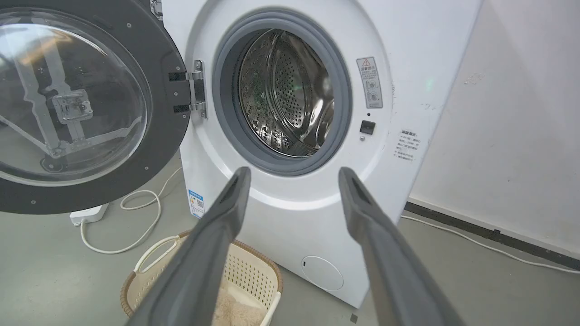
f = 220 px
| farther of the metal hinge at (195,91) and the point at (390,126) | The metal hinge at (195,91) |
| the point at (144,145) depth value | 50cm |
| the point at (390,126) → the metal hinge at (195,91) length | 45cm |
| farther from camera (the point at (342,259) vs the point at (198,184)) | The point at (198,184) |
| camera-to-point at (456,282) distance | 67cm |
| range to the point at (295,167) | 50cm |
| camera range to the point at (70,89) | 36cm |
